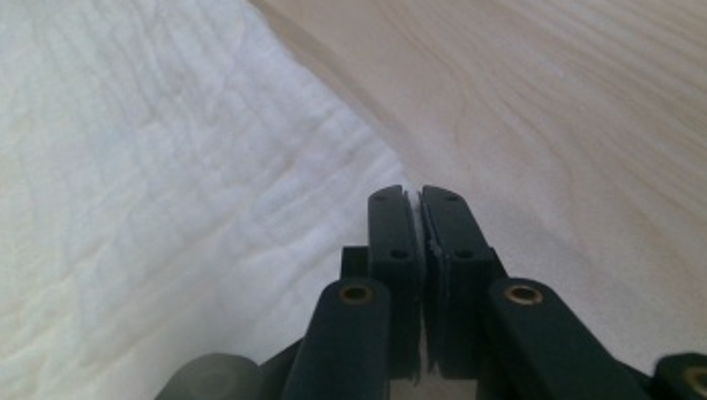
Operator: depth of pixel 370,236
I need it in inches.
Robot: 3.2 inches
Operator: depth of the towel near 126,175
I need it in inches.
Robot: 6.1 inches
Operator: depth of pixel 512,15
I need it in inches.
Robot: 5.7 inches
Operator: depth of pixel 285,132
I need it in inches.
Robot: 5.4 inches
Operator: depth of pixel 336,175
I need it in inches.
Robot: 4.5 inches
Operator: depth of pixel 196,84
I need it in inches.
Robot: 6.5 inches
